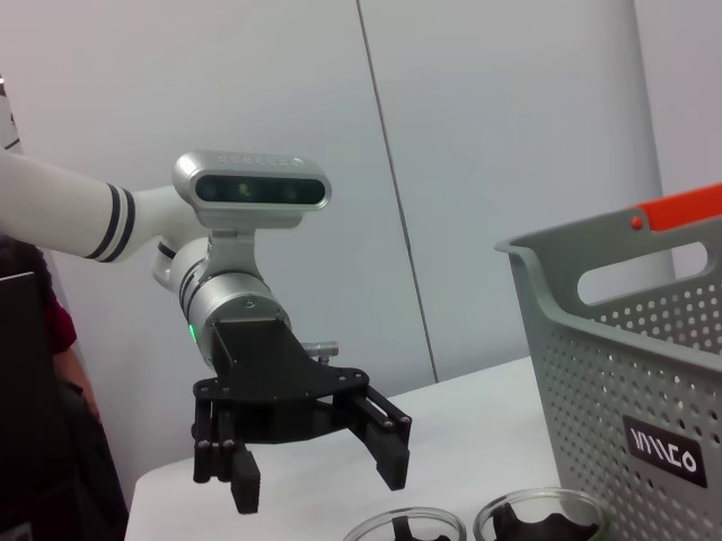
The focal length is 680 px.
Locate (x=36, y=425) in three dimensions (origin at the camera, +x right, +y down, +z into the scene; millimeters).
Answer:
(-343, 157, 714)

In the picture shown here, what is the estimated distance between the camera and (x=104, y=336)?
2.583 feet

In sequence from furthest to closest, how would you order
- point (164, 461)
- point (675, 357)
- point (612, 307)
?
1. point (164, 461)
2. point (612, 307)
3. point (675, 357)

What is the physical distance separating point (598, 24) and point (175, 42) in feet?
1.676

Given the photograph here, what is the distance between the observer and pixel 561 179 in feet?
2.884

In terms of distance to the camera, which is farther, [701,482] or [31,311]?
[31,311]

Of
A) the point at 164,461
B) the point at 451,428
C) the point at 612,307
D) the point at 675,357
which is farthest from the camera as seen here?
the point at 164,461

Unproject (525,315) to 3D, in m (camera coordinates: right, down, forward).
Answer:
(0.100, 0.026, 0.434)

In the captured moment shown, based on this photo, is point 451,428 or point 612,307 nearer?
point 612,307

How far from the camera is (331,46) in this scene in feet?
2.618

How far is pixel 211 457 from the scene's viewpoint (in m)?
0.347

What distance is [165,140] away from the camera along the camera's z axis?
77.4 cm

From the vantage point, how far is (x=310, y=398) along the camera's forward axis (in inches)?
14.69

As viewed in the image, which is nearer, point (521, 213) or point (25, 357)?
point (25, 357)

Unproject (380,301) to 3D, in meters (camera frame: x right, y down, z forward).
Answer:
(0.016, 0.034, 0.854)

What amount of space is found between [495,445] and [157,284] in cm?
42.5

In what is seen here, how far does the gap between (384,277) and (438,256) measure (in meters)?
0.075

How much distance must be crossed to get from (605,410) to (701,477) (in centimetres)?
7.0

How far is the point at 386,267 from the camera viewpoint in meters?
0.850

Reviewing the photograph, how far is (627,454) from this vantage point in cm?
35.1

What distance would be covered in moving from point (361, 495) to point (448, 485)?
7.3 centimetres

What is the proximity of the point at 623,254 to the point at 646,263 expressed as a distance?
0.437 meters

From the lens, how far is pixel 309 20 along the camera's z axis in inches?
31.07
